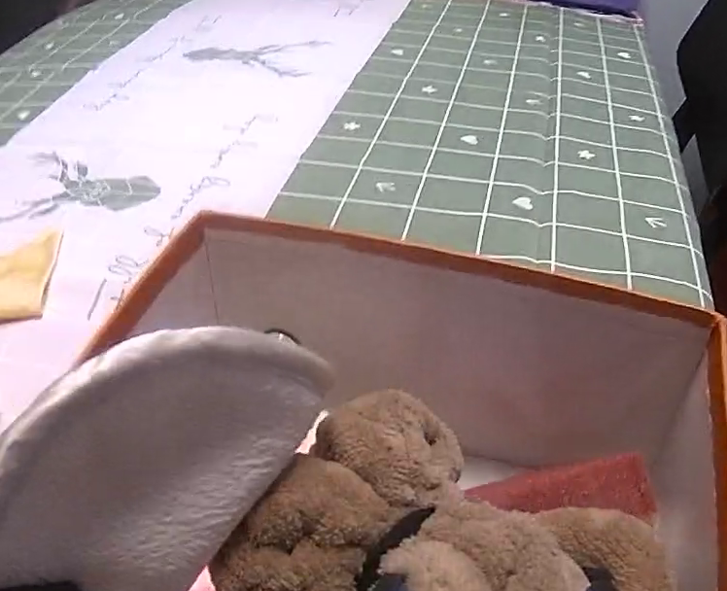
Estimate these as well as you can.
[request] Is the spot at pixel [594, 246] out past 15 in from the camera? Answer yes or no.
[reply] Yes.
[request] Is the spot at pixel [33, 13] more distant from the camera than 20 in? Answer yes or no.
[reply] Yes.
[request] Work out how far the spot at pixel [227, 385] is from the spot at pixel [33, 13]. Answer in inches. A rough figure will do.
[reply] 38 in.
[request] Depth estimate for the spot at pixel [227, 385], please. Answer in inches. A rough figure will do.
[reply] 6 in.
